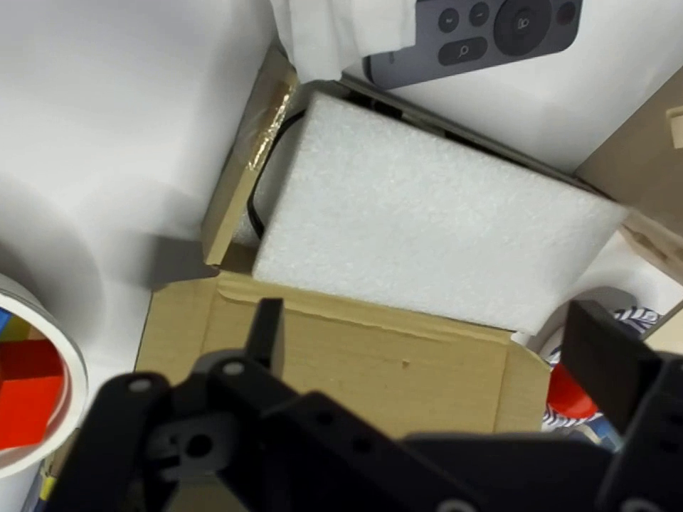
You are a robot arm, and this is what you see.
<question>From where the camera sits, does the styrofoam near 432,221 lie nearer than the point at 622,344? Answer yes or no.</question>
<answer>no</answer>
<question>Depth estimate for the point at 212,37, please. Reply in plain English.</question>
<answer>From where the picture was taken, the point at 212,37 is about 0.275 m away.</answer>
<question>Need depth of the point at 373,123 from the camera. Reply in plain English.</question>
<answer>The scene depth at the point at 373,123 is 0.281 m.</answer>
